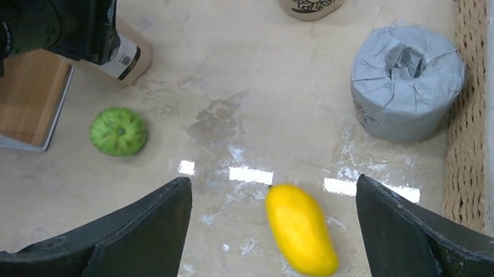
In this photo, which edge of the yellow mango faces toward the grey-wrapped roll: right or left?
Right
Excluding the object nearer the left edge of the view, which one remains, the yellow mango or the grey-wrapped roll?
The grey-wrapped roll
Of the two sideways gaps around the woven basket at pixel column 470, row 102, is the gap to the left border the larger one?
Yes
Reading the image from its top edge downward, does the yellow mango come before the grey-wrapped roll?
No
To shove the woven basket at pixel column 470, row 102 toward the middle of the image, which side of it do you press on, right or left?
Right
